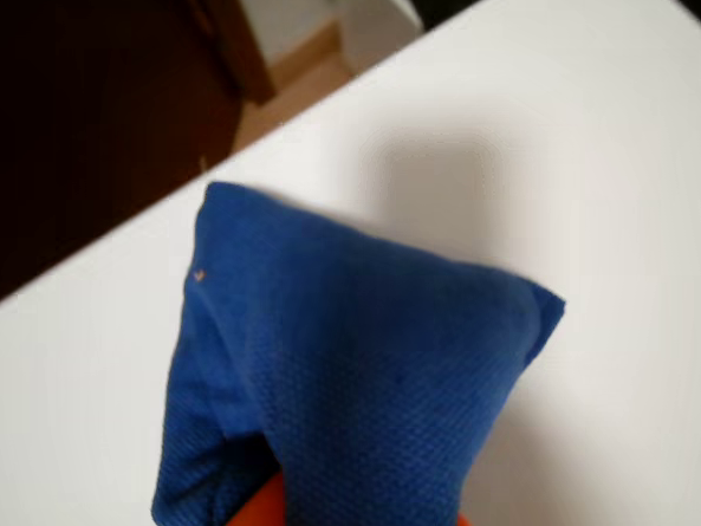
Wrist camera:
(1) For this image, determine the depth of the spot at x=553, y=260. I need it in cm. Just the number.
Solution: 12.3
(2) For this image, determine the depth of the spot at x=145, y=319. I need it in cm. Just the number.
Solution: 12.5
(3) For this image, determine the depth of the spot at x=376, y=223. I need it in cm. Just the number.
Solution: 12.8
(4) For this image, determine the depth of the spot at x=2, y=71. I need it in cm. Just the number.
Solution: 37.4
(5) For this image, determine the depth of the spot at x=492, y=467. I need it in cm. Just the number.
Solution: 11.1
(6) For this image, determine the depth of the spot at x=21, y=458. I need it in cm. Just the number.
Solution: 11.9
